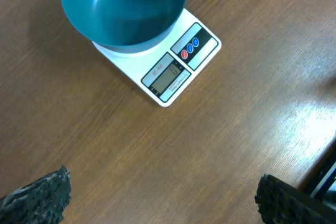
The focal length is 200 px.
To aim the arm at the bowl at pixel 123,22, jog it 7.0 centimeters to the left and 5.9 centimeters up.
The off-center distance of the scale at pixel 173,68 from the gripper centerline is 1.1 centimeters to the right.
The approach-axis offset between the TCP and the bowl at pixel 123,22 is 28.4 centimeters.
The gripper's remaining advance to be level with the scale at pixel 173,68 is 26.3 centimeters.
